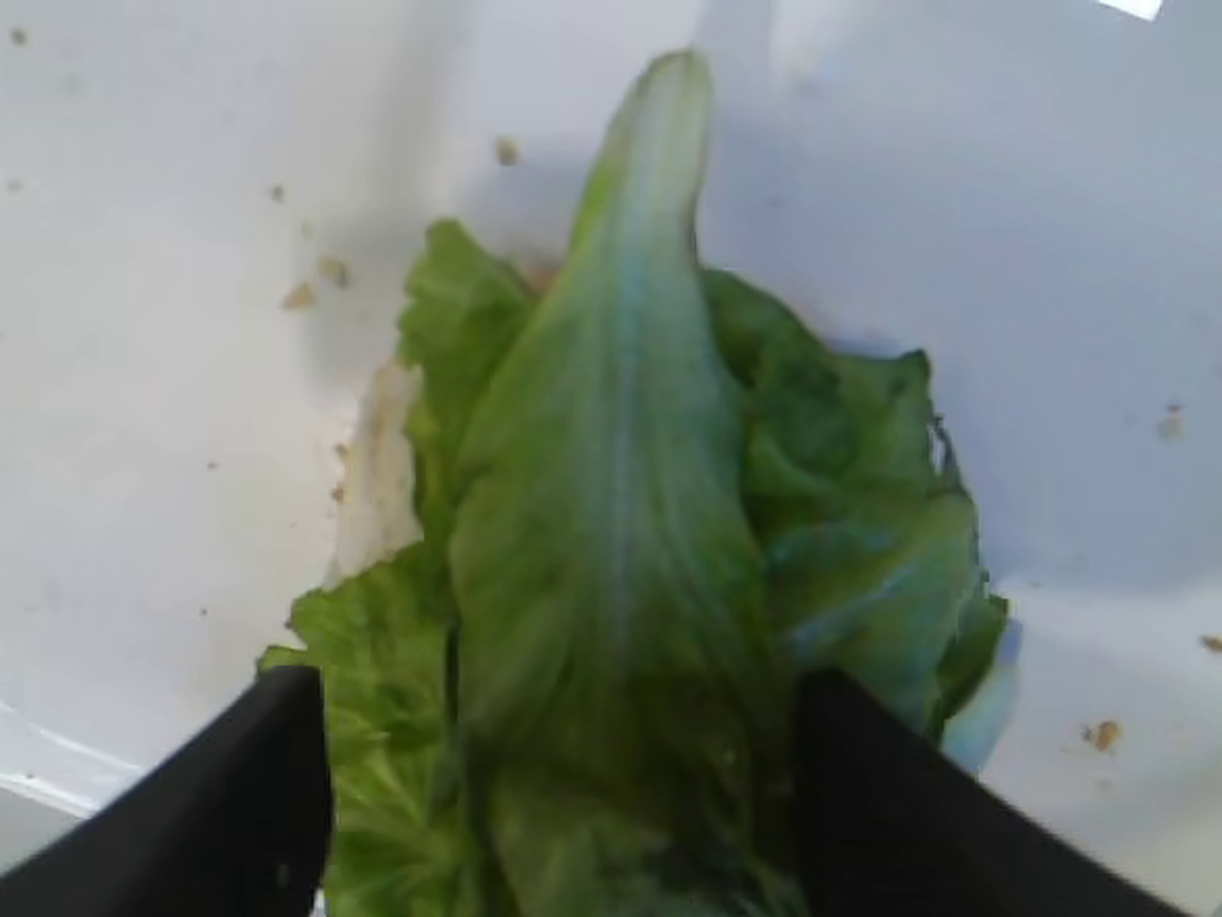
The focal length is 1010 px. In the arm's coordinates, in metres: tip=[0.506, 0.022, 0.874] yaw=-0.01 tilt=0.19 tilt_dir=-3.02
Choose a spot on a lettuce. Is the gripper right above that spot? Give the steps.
Lettuce: at (688, 508)
Spot straight below the gripper: (561, 748)
Offset right in the image ≈ 0.013 m
Offset up in the image ≈ 0.030 m
Image right, in the arm's axes = (cos(yaw), sin(yaw)) = (cos(-0.01), sin(-0.01)) = (1.000, -0.010)
Image up, in the arm's axes = (-sin(yaw), cos(yaw)) = (0.010, 1.000)
Move = offset right × image right + offset up × image up = 0.013 × (1.000, -0.010) + 0.030 × (0.010, 1.000) = (0.013, 0.030) m
New position = tip + move = (0.506, 0.022) + (0.013, 0.030) = (0.519, 0.052) m
Distance to move = √(0.013² + 0.030²) = 0.033 m
Lined up (within 0.02 m)? 0.033 ≥ 0.02, so no
